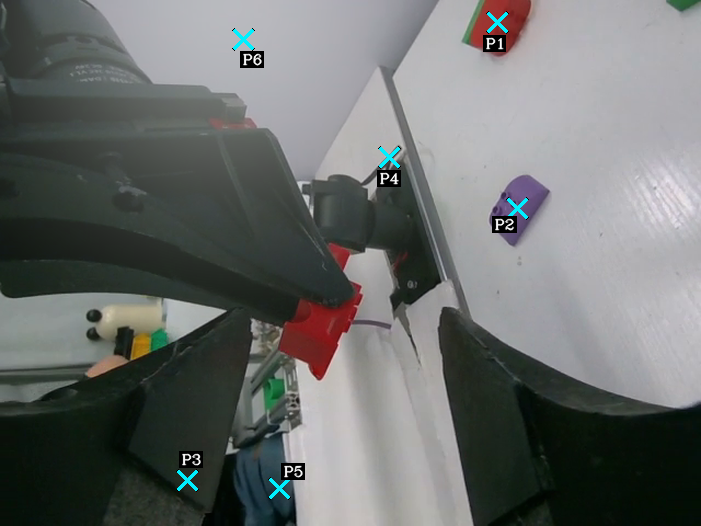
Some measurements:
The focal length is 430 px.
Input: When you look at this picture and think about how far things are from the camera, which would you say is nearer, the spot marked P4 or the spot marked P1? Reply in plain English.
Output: The spot marked P1 is in front.
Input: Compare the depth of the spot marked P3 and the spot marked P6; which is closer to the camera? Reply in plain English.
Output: The spot marked P3, it seems.
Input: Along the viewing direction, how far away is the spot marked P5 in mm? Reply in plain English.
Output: Somewhere near 956 mm.
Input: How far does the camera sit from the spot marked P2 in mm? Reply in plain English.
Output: Roughly 398 mm.
